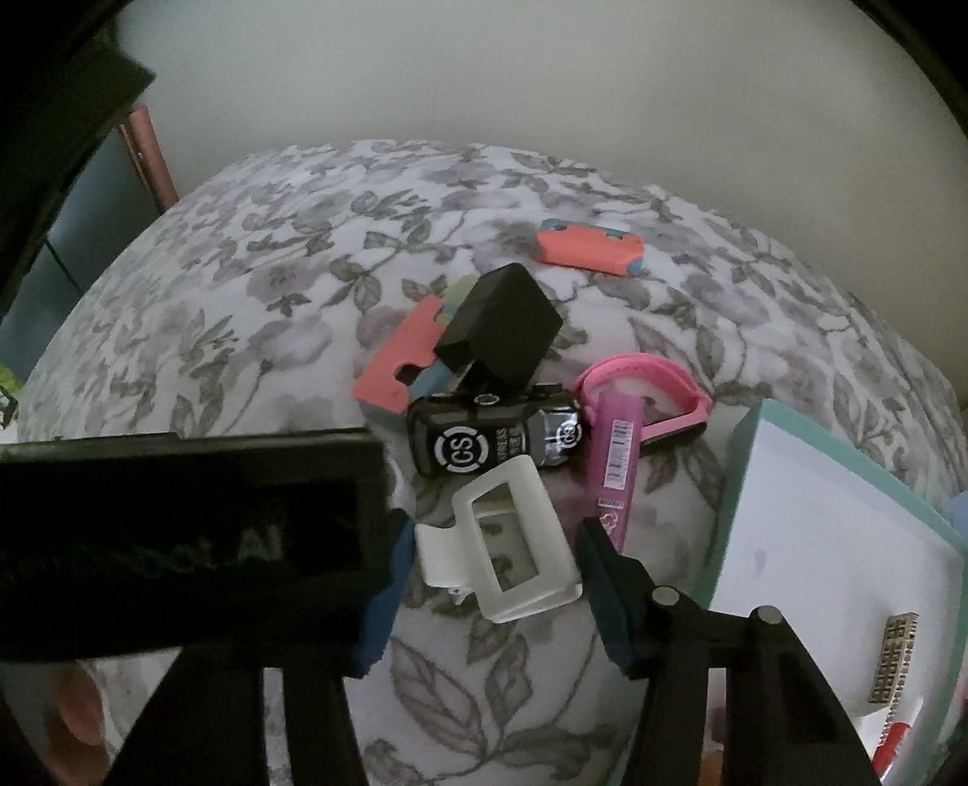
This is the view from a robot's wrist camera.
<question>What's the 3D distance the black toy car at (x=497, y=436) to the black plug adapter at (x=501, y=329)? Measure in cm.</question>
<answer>4.8 centimeters</answer>
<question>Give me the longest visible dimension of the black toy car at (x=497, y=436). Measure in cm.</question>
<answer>6.8 centimeters</answer>
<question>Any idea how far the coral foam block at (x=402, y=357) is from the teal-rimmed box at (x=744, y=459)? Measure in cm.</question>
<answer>15.9 centimeters</answer>
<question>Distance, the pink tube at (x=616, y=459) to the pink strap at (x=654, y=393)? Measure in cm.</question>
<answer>6.0 centimeters</answer>
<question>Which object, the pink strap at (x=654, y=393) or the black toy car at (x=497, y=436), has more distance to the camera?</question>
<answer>the pink strap</answer>
